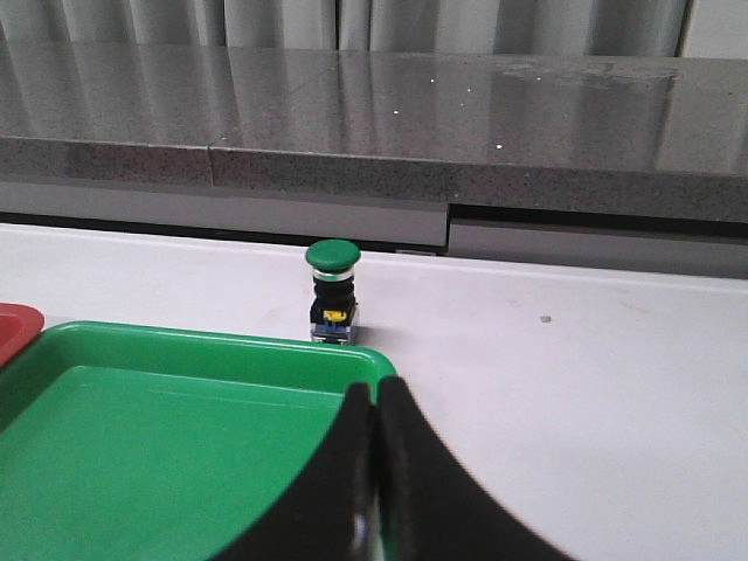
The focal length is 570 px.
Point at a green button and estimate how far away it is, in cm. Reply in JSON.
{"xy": [331, 256], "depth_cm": 39.2}
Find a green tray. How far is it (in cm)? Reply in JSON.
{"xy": [152, 441], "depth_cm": 34.6}
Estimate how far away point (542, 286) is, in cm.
50.5
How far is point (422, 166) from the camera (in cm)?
50.6
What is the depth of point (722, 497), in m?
0.31
